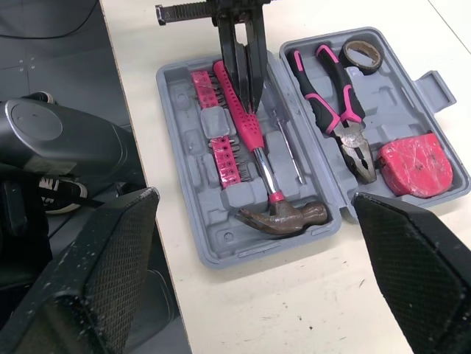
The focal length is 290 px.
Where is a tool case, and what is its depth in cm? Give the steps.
Position in the image: (399, 105)
Endpoints: (178, 170), (445, 107)
Size in the image = sqrt((445 - 178)^2 + (170 - 107)^2) = 274 px
Actual size: about 25.2 cm
Depth = focal length * actual size / size in the image = 290 * 25.2 / 274 = 26.7 cm
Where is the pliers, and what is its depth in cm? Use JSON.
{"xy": [344, 125], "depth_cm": 27.3}
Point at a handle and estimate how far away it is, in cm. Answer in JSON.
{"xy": [352, 110], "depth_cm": 26.6}
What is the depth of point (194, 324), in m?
0.219
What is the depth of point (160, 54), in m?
0.307
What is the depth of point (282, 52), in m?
0.289
